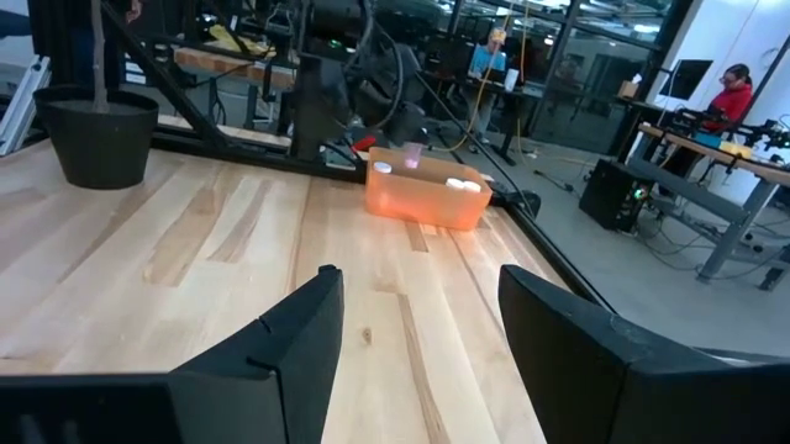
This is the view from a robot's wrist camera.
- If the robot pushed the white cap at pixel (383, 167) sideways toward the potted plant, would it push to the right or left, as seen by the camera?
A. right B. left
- B
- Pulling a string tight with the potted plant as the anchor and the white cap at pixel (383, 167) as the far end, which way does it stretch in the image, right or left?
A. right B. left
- A
